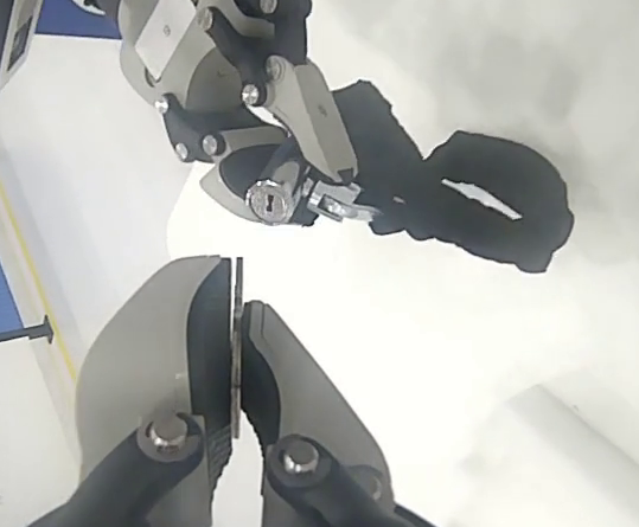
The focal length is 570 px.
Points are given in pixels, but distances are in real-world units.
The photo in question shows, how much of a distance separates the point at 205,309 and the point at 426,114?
1.224 ft

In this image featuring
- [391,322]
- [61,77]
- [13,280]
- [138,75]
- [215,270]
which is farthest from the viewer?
[13,280]

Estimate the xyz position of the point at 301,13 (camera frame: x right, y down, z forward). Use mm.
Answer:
(-7, -96, 226)

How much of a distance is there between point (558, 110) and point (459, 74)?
0.259 ft

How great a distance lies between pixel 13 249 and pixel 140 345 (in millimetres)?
3965

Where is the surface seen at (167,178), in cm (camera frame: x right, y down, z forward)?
(-52.9, -30.1, 196.7)

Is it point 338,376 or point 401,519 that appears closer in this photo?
point 401,519

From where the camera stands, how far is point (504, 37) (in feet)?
1.324

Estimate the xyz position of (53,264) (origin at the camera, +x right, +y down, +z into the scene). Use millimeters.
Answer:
(-1491, -2, 3034)

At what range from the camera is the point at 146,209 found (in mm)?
2125

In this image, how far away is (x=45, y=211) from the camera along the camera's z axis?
9.855ft

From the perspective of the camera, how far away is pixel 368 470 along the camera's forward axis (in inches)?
3.67

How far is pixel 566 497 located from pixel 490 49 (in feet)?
1.013

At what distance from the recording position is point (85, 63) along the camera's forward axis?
2317 mm

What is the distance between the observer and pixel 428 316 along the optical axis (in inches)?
18.92

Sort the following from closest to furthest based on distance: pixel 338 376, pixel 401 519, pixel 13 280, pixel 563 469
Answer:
pixel 401 519 < pixel 563 469 < pixel 338 376 < pixel 13 280

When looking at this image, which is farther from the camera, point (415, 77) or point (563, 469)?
point (415, 77)

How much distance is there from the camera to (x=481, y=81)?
42.1 centimetres

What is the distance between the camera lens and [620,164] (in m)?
0.364

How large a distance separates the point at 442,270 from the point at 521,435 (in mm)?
136

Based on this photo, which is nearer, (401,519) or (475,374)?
(401,519)

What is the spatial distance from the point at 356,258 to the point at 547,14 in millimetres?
236

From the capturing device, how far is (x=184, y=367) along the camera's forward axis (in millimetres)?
103
